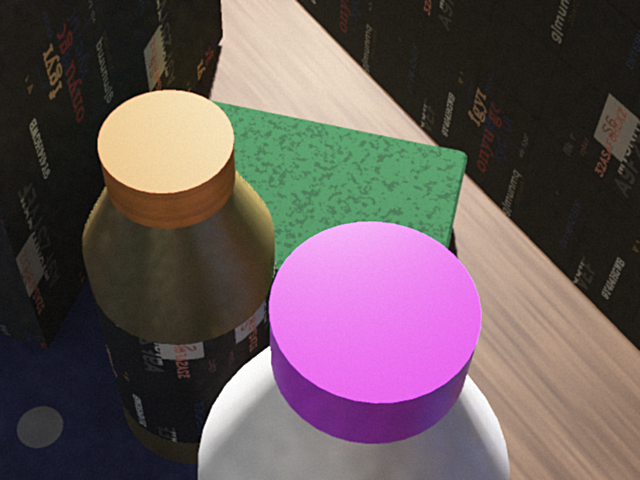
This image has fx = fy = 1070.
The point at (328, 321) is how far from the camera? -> 5.9 in.
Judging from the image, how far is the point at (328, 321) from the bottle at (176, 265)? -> 4.0 in.
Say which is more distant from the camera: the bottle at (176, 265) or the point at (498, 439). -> The bottle at (176, 265).
